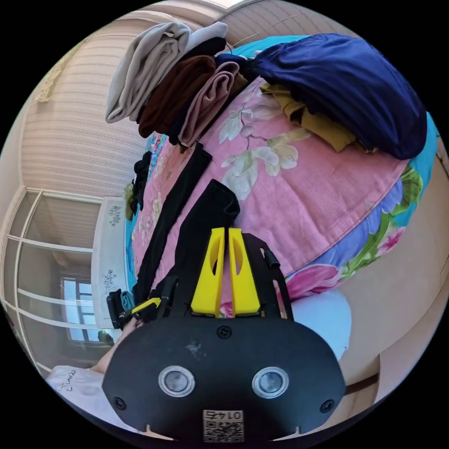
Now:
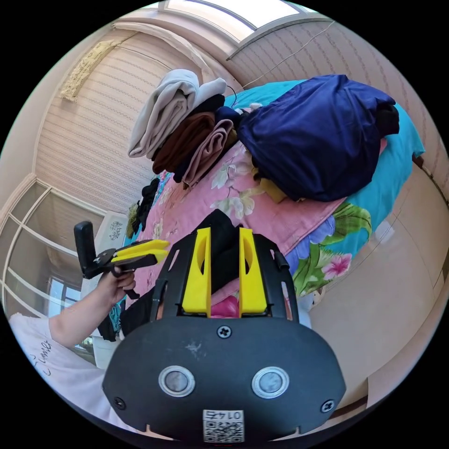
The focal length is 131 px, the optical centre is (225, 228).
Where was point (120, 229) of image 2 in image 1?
[120, 213]
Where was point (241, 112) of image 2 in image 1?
[246, 58]
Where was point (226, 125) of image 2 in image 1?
[230, 68]
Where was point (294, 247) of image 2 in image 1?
[365, 217]
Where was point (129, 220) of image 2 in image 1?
[127, 202]
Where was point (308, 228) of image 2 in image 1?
[382, 191]
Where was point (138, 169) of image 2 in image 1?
[127, 146]
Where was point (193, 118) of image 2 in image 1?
[187, 61]
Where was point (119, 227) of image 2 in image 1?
[118, 210]
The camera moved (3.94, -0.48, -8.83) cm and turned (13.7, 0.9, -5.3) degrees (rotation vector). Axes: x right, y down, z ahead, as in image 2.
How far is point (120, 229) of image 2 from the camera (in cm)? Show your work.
Same point in image 1: (120, 213)
Lens distortion: too large to triangulate
Estimated depth ≈ 170.0 cm
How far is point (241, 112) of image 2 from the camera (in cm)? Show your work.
Same point in image 1: (246, 58)
Lens distortion: too large to triangulate
Estimated depth ≈ 35.7 cm
